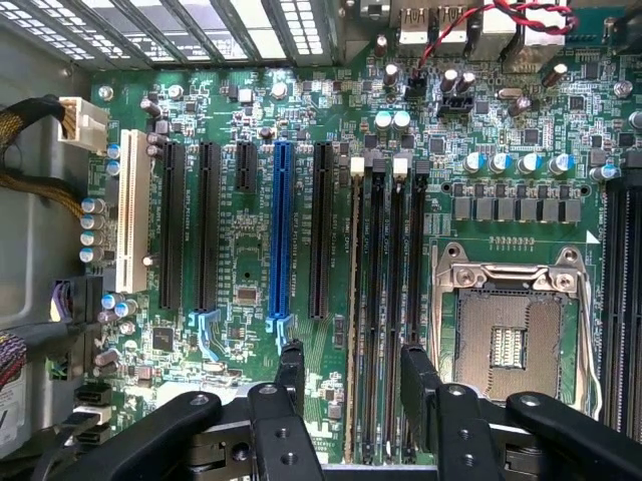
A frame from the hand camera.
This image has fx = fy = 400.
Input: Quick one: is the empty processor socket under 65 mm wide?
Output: Yes
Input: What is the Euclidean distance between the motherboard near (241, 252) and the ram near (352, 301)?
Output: 65 mm
